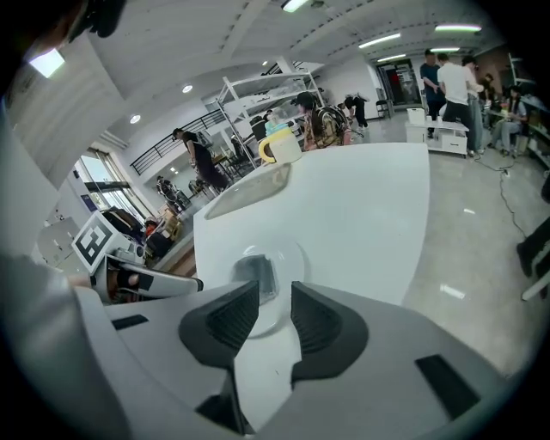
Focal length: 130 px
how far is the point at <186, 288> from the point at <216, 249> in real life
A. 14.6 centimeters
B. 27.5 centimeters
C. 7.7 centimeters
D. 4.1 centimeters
A
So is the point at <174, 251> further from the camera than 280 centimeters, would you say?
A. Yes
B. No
B
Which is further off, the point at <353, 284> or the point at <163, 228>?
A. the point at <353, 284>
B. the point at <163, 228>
B
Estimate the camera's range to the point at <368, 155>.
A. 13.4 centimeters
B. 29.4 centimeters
B
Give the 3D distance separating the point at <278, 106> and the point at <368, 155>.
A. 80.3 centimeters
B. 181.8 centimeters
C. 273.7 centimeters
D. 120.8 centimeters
C
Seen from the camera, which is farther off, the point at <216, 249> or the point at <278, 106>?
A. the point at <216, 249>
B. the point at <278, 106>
B
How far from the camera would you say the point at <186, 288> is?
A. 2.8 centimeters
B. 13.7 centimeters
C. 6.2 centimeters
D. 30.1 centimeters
B
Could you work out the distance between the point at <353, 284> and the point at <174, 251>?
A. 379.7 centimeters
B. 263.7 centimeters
B
